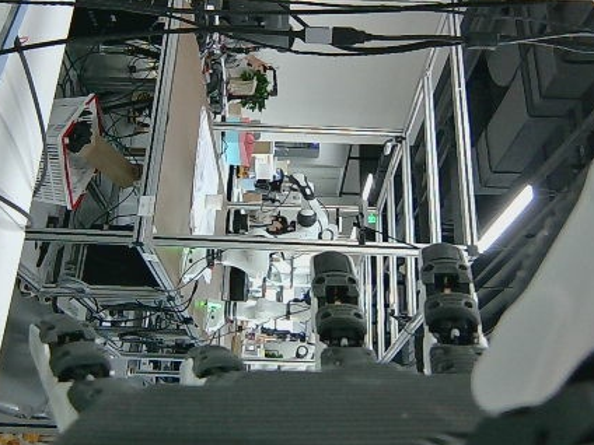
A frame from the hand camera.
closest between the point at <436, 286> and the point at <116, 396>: point at <116, 396>
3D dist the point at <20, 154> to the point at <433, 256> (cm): 108.3
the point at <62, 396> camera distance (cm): 18.9
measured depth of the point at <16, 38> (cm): 94.3
